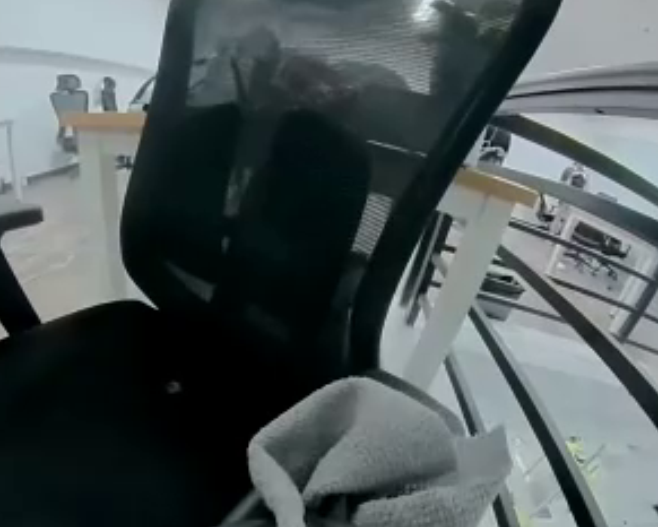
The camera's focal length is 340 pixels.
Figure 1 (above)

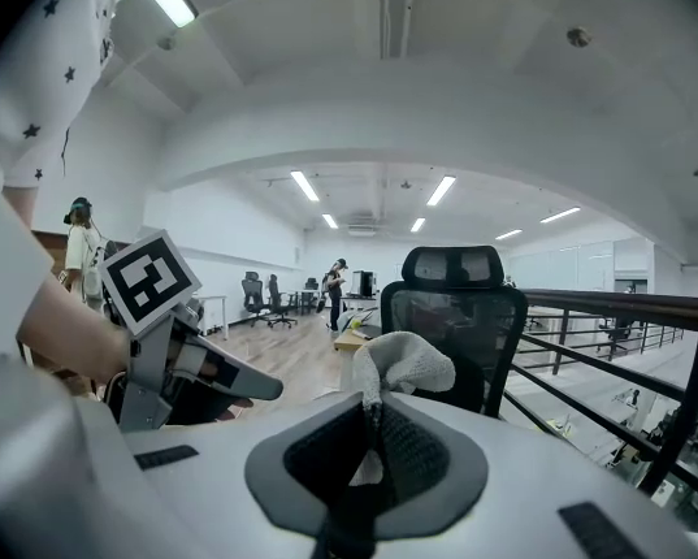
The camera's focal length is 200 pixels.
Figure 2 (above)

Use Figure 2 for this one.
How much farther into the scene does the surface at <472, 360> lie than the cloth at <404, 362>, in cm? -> 40.1 centimetres.
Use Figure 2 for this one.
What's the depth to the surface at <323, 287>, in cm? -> 417.6 centimetres.
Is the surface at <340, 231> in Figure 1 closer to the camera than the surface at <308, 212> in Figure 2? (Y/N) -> Y.
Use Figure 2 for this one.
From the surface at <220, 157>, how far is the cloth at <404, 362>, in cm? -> 245.4 centimetres.
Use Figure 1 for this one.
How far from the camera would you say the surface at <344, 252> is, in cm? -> 36.1 centimetres.
